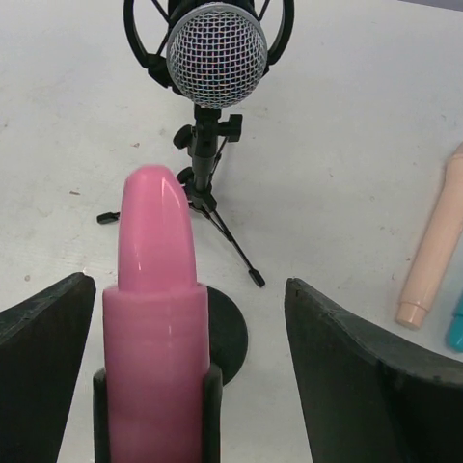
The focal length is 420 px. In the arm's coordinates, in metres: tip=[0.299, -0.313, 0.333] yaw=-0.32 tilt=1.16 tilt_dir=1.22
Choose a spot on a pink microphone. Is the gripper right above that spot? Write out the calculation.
Pink microphone: at (153, 318)
Going straight down, the gripper lands at: (186, 283)
Gap right in the picture ≈ -0.010 m
Gap up in the picture ≈ -0.015 m
Picture right, in the arm's axes = (cos(yaw), sin(yaw)) = (cos(-0.32), sin(-0.32)) = (0.949, -0.315)
Picture up, in the arm's axes = (-sin(yaw), cos(yaw)) = (0.315, 0.949)
Move = gap right · picture right + gap up · picture up = -0.010 · (0.949, -0.315) + (-0.015) · (0.315, 0.949) = (-0.014, -0.011) m
New position = tip + move = (0.299, -0.313) + (-0.014, -0.011) = (0.285, -0.324) m
Distance to move = √((-0.014)² + (-0.011)²) = 0.018 m
Lined up (within 0.02 m)? 0.018 < 0.02, so yes
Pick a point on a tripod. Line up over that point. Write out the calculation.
Tripod: at (204, 159)
Going straight down, the gripper lands at: (186, 283)
Gap right in the picture ≈ 0.015 m
Gap up in the picture ≈ 0.125 m
Picture right, in the arm's axes = (cos(yaw), sin(yaw)) = (cos(-0.32), sin(-0.32)) = (0.949, -0.315)
Picture up, in the arm's axes = (-sin(yaw), cos(yaw)) = (0.315, 0.949)
Move = gap right · picture right + gap up · picture up = 0.015 · (0.949, -0.315) + 0.125 · (0.315, 0.949) = (0.054, 0.114) m
New position = tip + move = (0.299, -0.313) + (0.054, 0.114) = (0.353, -0.199) m
Distance to move = √(0.054² + 0.114²) = 0.126 m
Lined up before moving (within 0.02 m)? 0.126 ≥ 0.02, so no
